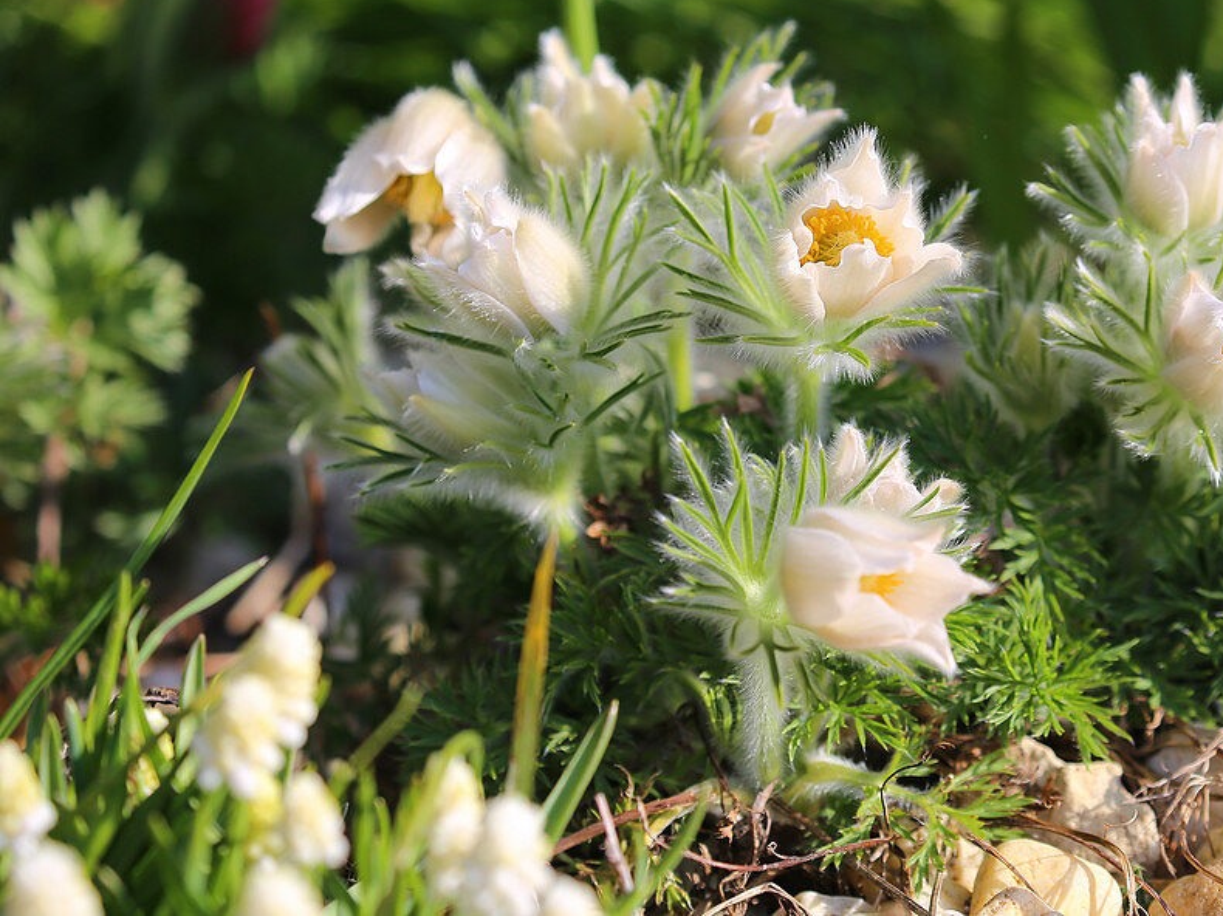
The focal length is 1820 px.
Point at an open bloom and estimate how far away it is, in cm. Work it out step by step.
Location: (873, 582)
Endpoints: (782, 543), (949, 611)
Apparent size = sqrt((949 - 782)**2 + (611 - 543)**2) = 180 px
True size ~ 3.5 cm
Depth = focal length * true size / apparent size = 1820 * 3.5 / 180 = 35.4 cm
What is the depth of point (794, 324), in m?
0.399
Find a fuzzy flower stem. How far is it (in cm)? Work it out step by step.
Location: (533, 667)
Endpoints: (520, 791), (554, 525)
Apparent size = sqrt((554 - 520)**2 + (791 - 525)**2) = 268 px
True size ~ 5.3 cm
Depth = focal length * true size / apparent size = 1820 * 5.3 / 268 = 36.0 cm
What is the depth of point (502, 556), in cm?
46.6
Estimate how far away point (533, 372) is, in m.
0.407
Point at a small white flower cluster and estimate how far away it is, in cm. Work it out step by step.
Location: (259, 709)
Endpoints: (225, 785), (299, 621)
Apparent size = sqrt((299 - 225)**2 + (785 - 621)**2) = 180 px
True size ~ 3.1 cm
Depth = focal length * true size / apparent size = 1820 * 3.1 / 180 = 31.3 cm
